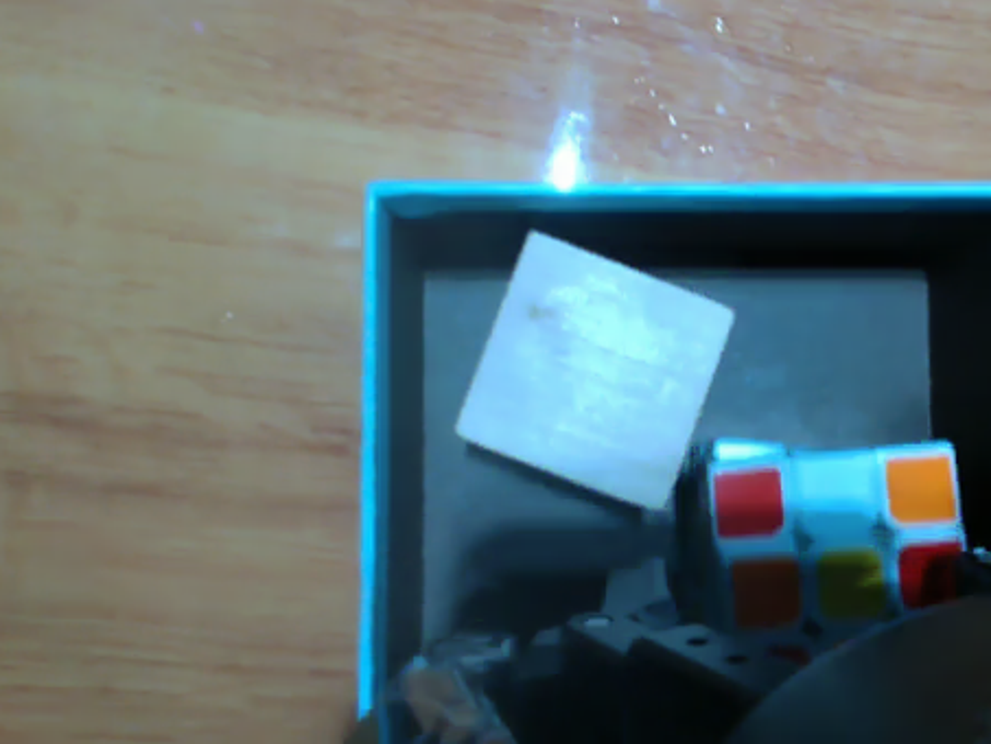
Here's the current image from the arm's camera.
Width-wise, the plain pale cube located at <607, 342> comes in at 4.7 centimeters.
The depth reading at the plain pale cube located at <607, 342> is 21.0 centimeters.
